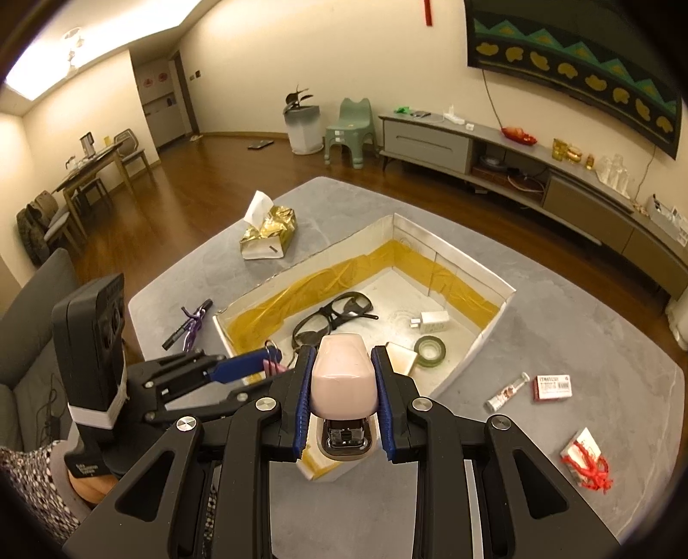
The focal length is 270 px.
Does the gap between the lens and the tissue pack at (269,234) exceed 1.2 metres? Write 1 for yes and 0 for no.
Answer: 0
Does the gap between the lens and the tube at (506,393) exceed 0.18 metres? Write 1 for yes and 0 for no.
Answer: 1
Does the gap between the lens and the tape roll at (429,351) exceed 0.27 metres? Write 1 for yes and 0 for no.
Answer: 1
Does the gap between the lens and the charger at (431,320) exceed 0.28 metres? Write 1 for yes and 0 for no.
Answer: 1
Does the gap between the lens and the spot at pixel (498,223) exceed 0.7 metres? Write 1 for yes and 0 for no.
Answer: 1
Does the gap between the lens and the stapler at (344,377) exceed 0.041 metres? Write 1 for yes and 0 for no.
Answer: 1
